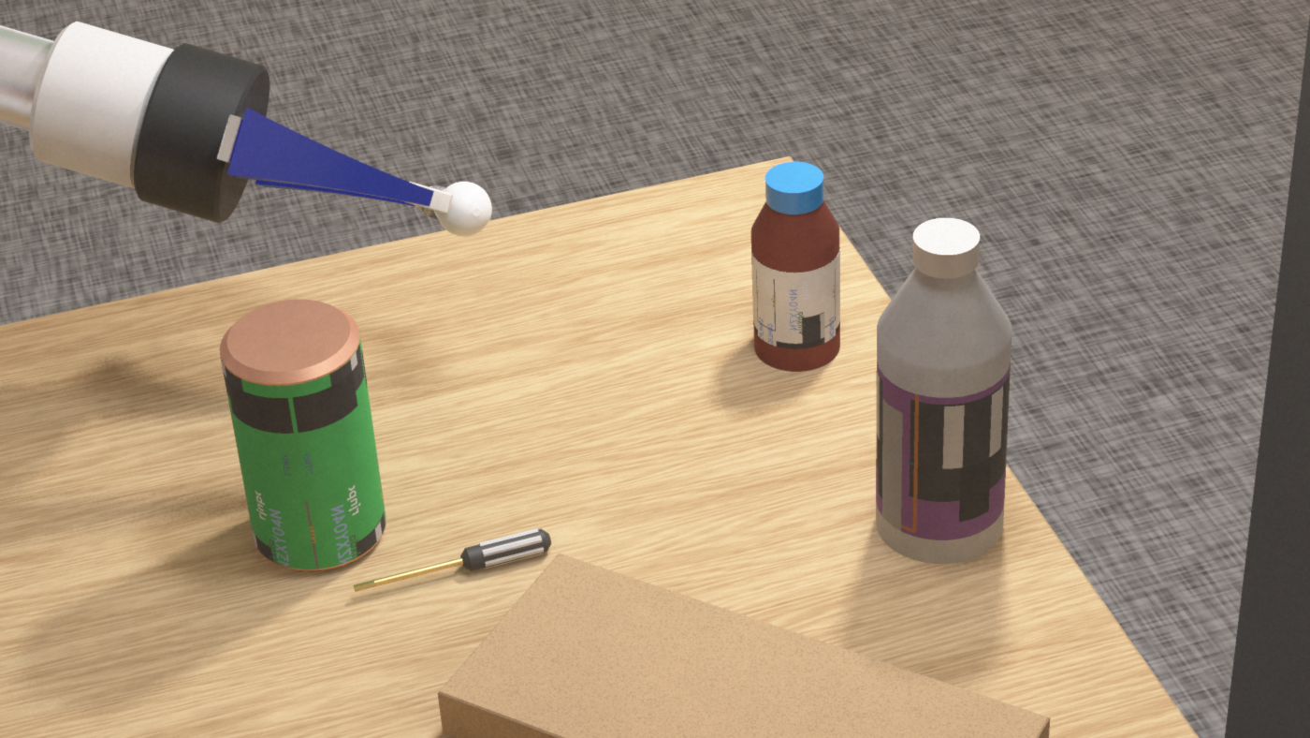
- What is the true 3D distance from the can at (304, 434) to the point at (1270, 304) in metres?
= 1.48
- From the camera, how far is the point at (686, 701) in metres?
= 1.14
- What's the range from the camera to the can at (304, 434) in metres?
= 1.21
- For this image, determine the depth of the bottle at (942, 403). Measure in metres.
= 1.19
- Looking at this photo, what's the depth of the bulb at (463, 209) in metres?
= 1.29
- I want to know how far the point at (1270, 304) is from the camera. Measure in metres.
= 2.48
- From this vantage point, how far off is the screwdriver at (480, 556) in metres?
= 1.25
